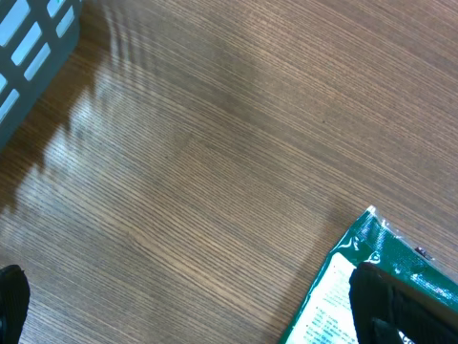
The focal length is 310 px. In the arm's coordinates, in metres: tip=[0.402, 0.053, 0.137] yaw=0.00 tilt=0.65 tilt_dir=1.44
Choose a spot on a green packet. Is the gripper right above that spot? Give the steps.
Green packet: at (374, 244)
Where the gripper would land: (169, 251)
Offset right in the image ≈ 0.165 m
Offset up in the image ≈ 0.006 m
Image right, in the arm's axes = (cos(yaw), sin(yaw)) = (cos(0.00), sin(0.00)) = (1.000, 0.000)
Image up, in the arm's axes = (-sin(yaw), cos(yaw)) = (0.000, 1.000)
Move = offset right × image right + offset up × image up = 0.165 × (1.000, 0.000) + 0.006 × (0.000, 1.000) = (0.165, 0.006) m
Goal = tip + move = (0.402, 0.053) + (0.165, 0.006) = (0.567, 0.059) m
Length of the move = √(0.165² + 0.006²) = 0.165 m
Lined up (within 0.02 m)? 0.165 ≥ 0.02, so no
